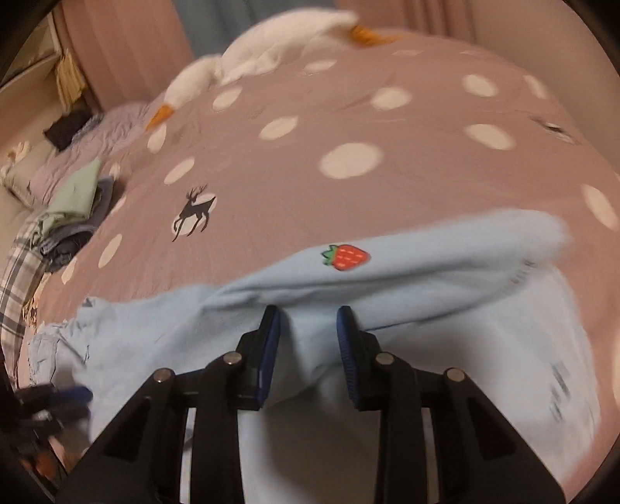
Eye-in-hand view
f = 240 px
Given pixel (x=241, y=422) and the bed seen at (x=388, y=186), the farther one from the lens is the bed seen at (x=388, y=186).
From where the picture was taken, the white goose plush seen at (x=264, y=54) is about 45.5 centimeters away.
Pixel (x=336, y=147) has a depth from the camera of 26.1 centimeters.
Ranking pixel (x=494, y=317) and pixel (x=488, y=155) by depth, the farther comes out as pixel (x=488, y=155).
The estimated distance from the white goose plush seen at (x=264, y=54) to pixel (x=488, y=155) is 58.7 centimeters.
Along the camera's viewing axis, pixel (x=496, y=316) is 10.1 centimeters out.
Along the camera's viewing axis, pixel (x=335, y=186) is 21.6 centimeters out.
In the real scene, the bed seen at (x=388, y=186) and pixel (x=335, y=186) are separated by 4.9 centimeters, point to point.
